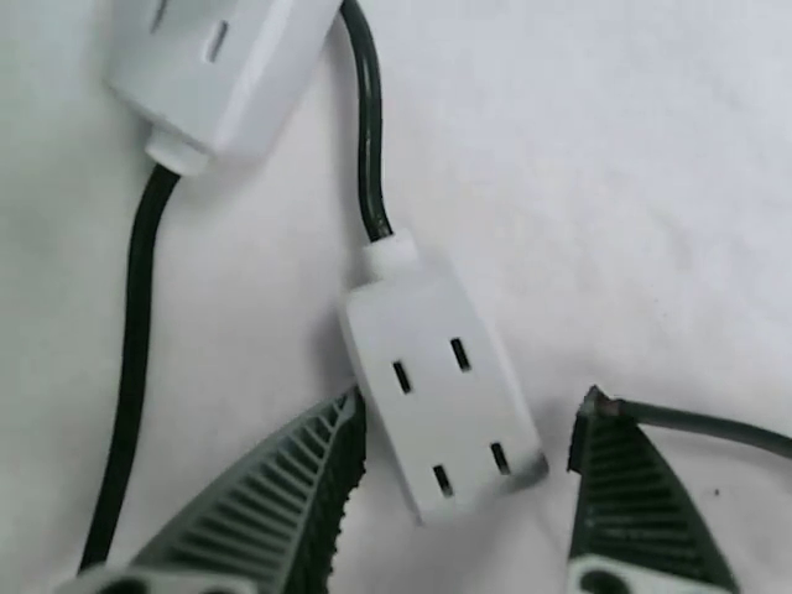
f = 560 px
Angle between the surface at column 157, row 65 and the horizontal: 16°
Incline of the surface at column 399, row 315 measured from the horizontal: 15°
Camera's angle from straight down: 9°
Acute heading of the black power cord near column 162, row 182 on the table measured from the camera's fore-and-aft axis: 15°
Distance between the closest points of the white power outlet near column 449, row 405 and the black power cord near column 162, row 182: 4.2 centimetres
